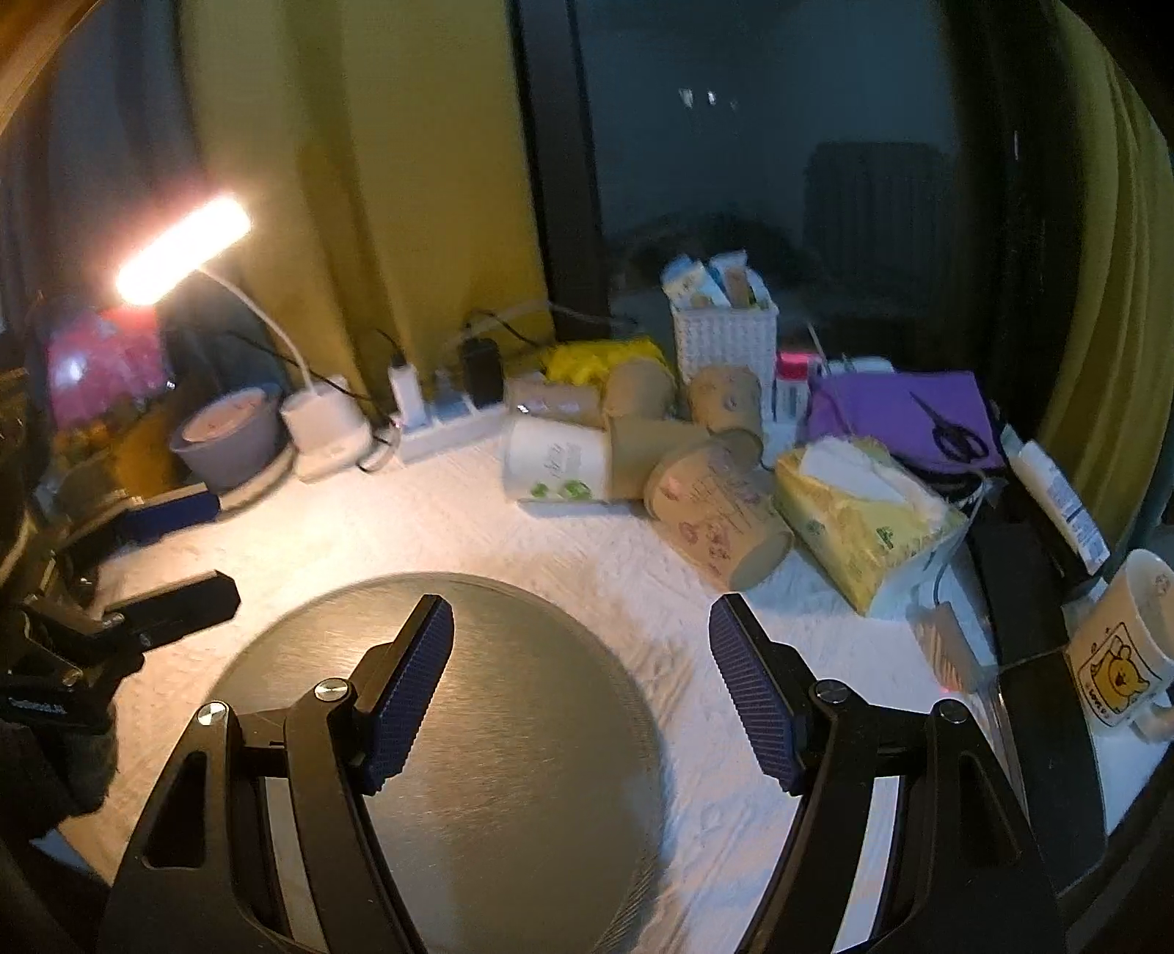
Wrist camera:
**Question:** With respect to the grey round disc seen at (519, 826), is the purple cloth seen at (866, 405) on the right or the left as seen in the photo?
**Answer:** Right.

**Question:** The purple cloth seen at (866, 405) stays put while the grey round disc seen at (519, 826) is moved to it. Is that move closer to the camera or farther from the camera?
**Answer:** Farther.

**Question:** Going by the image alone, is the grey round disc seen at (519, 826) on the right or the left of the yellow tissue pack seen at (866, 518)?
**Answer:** Left.

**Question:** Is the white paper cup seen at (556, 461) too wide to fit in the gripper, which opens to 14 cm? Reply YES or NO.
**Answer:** NO.

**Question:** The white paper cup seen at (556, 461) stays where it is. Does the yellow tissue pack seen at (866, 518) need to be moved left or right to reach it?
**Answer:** Left.

